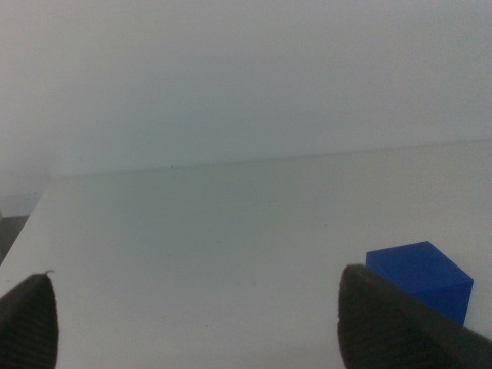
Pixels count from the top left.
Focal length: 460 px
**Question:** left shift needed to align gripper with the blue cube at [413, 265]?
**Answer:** nope

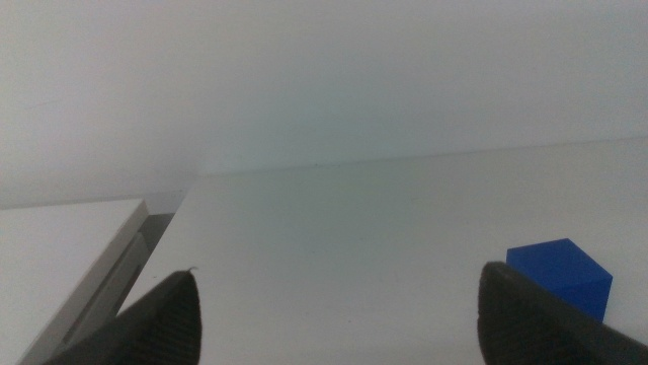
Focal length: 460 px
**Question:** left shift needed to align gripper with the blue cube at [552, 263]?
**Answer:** nope

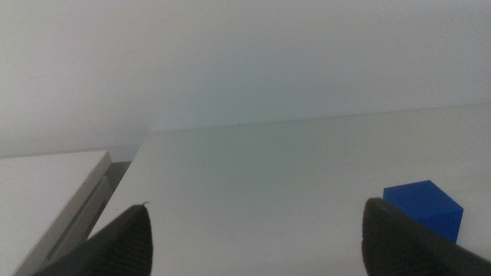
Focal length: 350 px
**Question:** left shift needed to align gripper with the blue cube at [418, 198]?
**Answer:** nope

